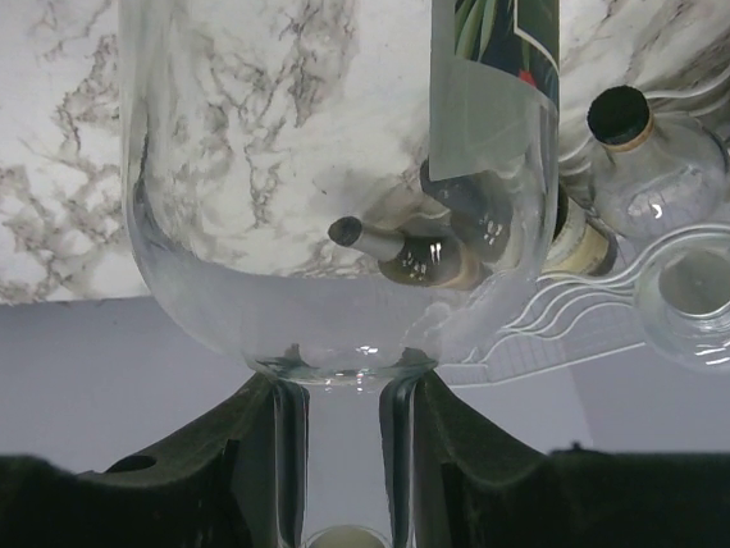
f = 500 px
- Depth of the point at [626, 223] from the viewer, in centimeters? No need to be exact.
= 36
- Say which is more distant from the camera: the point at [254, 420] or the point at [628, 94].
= point at [628, 94]
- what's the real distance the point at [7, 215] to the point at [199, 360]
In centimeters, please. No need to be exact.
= 27
